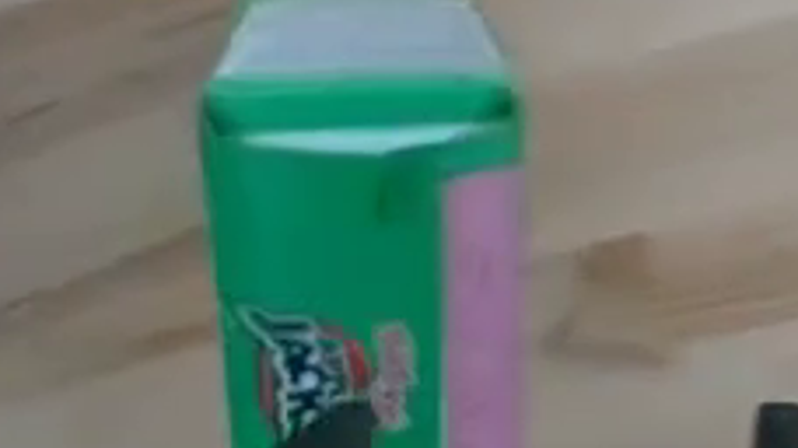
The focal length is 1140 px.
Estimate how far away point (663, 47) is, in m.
0.260
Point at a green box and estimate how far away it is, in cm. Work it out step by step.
Location: (358, 117)
Opposite edges: (215, 266), (523, 266)
Apparent span = 523 - 215 = 308 px
Real span ≈ 3.8 cm
Distance = focal length × real span / apparent span = 1140 × 3.8 / 308 = 14.1 cm
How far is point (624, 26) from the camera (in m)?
0.257
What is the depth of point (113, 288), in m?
0.272
